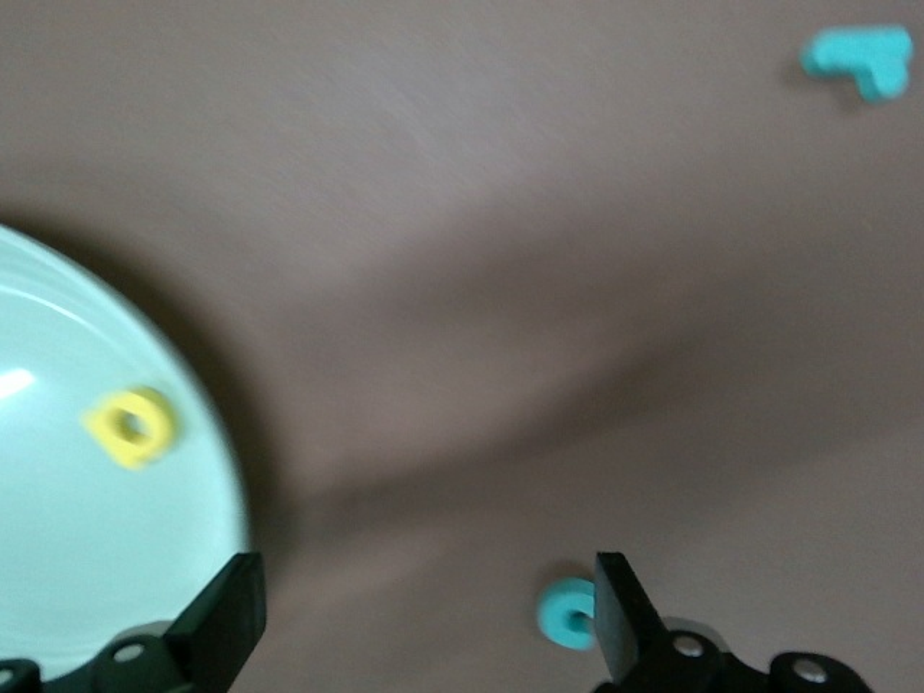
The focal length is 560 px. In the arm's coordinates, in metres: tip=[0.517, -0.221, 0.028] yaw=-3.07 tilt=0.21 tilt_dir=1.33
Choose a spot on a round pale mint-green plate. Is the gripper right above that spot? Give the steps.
Round pale mint-green plate: at (110, 547)
Going straight down, the gripper lands at: (443, 500)
Offset right in the image ≈ -0.123 m
Offset up in the image ≈ -0.017 m
Image right, in the arm's axes = (cos(yaw), sin(yaw)) = (cos(-3.07), sin(-3.07)) = (-0.997, -0.072)
Image up, in the arm's axes = (-sin(yaw), cos(yaw)) = (0.072, -0.997)
Move = offset right × image right + offset up × image up = -0.123 × (-0.997, -0.072) + (-0.017) × (0.072, -0.997) = (0.121, 0.026) m
Goal = tip + move = (0.517, -0.221) + (0.121, 0.026) = (0.638, -0.195) m
Distance to move = √(0.121² + 0.026²) = 0.124 m
Lined up (within 0.02 m)? 0.124 ≥ 0.02, so no
